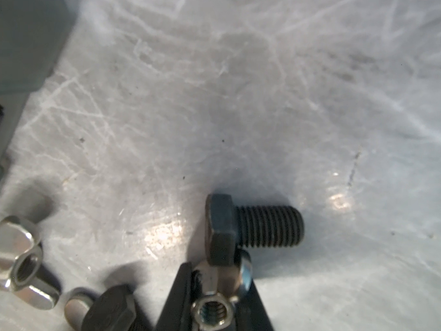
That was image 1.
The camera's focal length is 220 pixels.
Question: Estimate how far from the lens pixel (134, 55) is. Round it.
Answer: 7cm

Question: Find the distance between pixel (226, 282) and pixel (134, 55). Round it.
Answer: 8cm

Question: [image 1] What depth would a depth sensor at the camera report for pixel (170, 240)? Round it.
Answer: 10cm

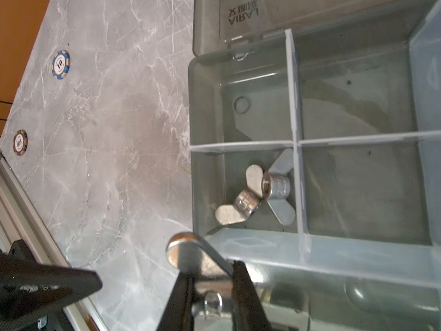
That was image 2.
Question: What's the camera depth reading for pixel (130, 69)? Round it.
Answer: 25cm

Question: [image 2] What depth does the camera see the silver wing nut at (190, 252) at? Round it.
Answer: 8cm

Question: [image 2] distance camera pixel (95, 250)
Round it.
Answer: 28cm

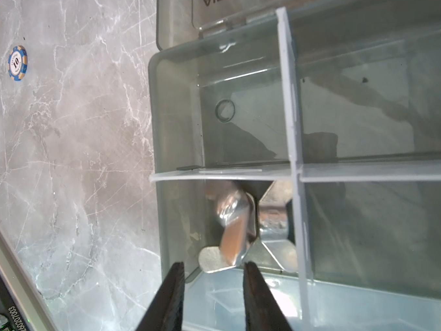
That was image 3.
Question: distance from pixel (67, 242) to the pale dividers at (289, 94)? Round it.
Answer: 27cm

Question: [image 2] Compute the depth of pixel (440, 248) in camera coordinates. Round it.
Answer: 14cm

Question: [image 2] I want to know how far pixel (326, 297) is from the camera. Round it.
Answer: 17cm

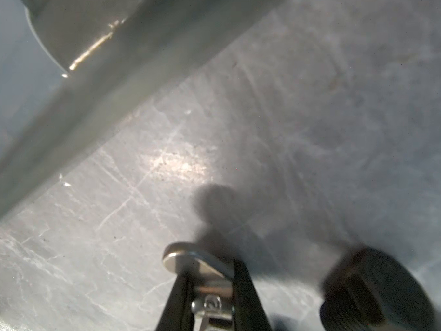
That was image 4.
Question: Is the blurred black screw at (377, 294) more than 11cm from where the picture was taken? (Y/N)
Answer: N

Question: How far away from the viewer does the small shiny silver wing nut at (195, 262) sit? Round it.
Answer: 8cm

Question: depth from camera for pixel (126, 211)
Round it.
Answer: 10cm

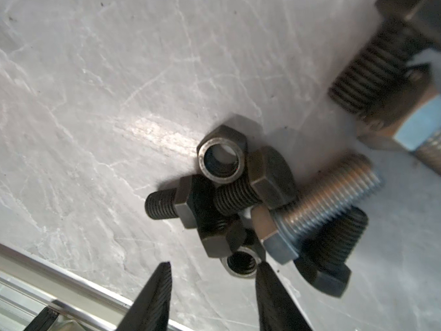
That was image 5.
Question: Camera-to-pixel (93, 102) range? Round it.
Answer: 11cm

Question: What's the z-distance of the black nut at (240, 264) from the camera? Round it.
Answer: 12cm

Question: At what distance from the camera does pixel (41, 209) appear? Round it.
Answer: 15cm

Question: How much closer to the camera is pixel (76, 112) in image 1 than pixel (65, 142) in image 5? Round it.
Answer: 4cm

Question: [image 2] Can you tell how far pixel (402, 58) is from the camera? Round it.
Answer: 15cm

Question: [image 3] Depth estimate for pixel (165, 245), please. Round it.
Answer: 13cm

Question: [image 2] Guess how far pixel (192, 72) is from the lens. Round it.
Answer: 16cm

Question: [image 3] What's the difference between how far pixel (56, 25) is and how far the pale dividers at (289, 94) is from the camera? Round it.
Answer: 14cm

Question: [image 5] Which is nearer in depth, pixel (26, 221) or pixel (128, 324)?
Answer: Pixel (128, 324)

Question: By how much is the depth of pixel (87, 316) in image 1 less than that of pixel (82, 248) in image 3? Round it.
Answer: 13cm

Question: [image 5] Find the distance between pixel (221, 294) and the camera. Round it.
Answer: 14cm

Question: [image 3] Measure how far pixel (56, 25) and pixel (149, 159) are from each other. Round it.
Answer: 19cm

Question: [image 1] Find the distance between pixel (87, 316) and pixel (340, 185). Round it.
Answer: 12cm

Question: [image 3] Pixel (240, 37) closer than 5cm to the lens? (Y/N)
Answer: N

